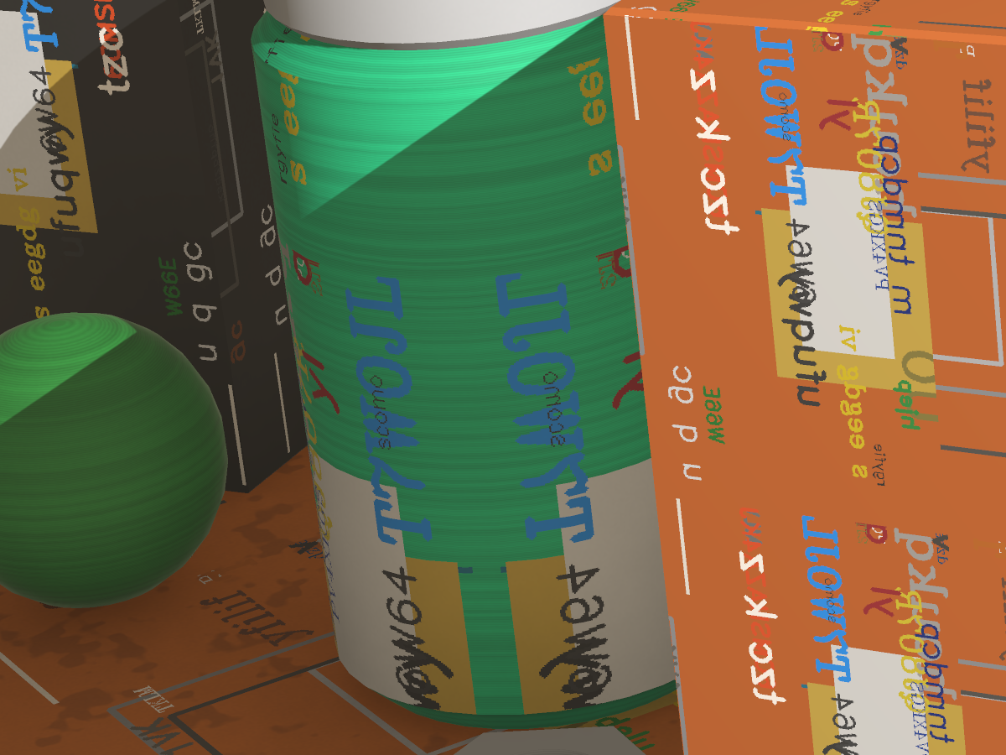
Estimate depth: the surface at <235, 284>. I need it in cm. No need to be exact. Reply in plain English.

Seen from the camera, the surface at <235, 284> lies at a depth of 93 cm.

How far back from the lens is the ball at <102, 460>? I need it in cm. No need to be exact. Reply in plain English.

From the lens, the ball at <102, 460> is about 87 cm away.

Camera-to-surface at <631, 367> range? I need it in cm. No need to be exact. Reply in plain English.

The surface at <631, 367> is at a depth of 81 cm.

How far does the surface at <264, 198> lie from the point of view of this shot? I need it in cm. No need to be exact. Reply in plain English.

The surface at <264, 198> appears at a camera distance of 94 cm.

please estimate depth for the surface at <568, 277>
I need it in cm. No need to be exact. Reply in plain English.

The estimated depth of the surface at <568, 277> from the camera is 80 cm.

